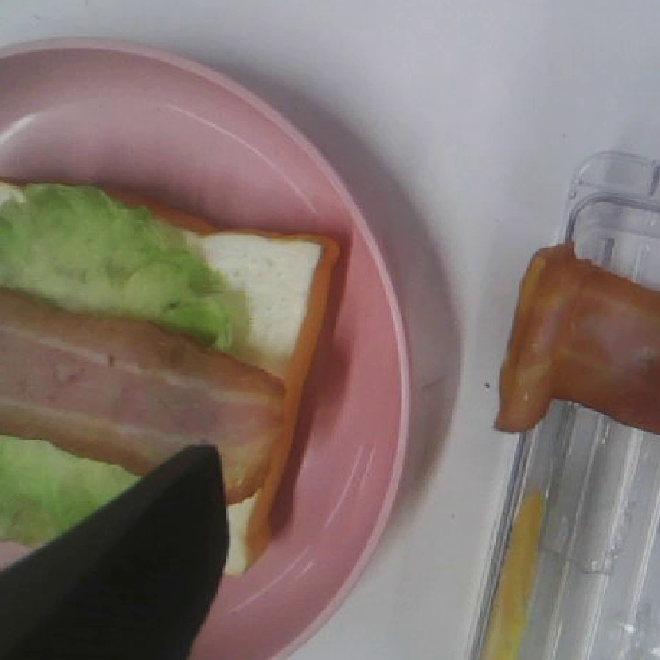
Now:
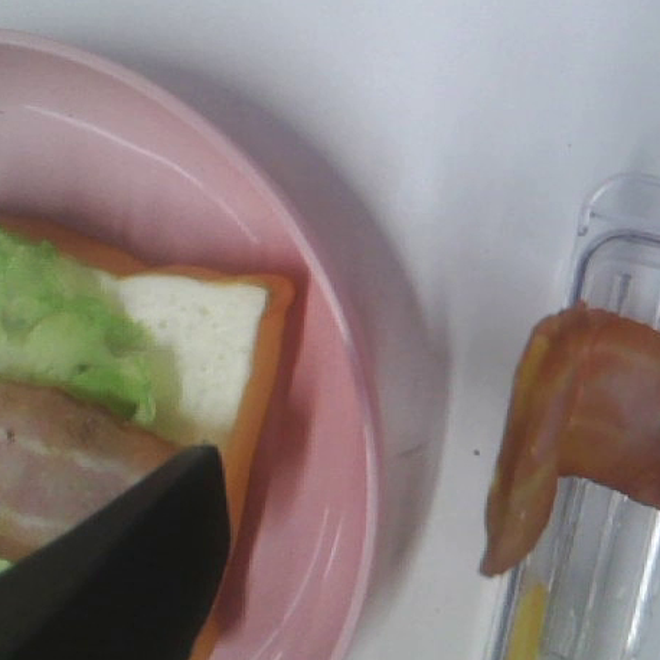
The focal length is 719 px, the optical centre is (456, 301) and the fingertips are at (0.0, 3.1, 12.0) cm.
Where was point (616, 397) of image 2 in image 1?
[601, 336]
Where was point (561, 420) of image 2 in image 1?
[556, 337]
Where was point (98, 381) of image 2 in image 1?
[185, 316]
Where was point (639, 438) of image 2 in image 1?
[620, 371]
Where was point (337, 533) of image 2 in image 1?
[373, 446]
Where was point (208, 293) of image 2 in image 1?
[273, 247]
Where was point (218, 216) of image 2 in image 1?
[280, 187]
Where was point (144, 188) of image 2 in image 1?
[217, 166]
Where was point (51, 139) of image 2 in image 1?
[142, 126]
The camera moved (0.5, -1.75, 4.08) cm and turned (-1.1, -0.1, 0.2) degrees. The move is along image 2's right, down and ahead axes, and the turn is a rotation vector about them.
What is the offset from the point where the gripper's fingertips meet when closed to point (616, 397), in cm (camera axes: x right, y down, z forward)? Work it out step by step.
Same point in image 1: (601, 336)
Lens distortion: small
Corrected for the turn = (601, 336) rotated by (1.1, 0.1, -0.2) degrees = (602, 322)
Disparity in y = 322 - 397 = -75 px
Pixels from centre = 322 - 301 = 21 px
Depth = (focal length × move down - pixels from centre × move ahead) / disparity = (719 × (-1.75) - 21 × 4.08) / (-75) = (-1258.25 - 85.68) / (-75) = -1343.93 / (-75) = 17.9 cm
Right of the camera = (x - centre x) × depth / focal length = (616 - 456) × 17.9 / 719 = 4.0 cm
Down from the camera = (y - centre y) × depth / focal length = (397 - 301) × 17.9 / 719 = 2.4 cm
From the fingertips = (right, down, depth) - fingertips = (4.0, 2.4, 17.9) - (0.0, 3.1, 12.0) = (4.0, -0.7, 5.9) cm
Would the fingertips close on that exact spot? no
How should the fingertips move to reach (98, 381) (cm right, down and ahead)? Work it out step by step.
Same point in image 1: (185, 316)
Lens distortion: small
Corrected for the turn = (185, 316) rotated by (1.1, 0.1, -0.2) degrees = (187, 303)
Disparity in x = 187 - 98 = 89 px
Pixels from centre = 187 - 456 = -269 px
Depth = (focal length × move right - pixels from centre × move ahead) / disparity = (719 × 0.5 - (-269) × 4.08) / 89 = (359.5 - (-1097.52)) / 89 = 1457.02 / 89 = 16.4 cm
Right of the camera = (x - centre x) × depth / focal length = (98 - 456) × 16.4 / 719 = -8.2 cm
Down from the camera = (y - centre y) × depth / focal length = (381 - 301) × 16.4 / 719 = 1.8 cm
From the fingertips = (right, down, depth) - fingertips = (-8.2, 1.8, 16.4) - (0.0, 3.1, 12.0) = (-8.2, -1.3, 4.4) cm
Would the fingertips close on that exact spot? no
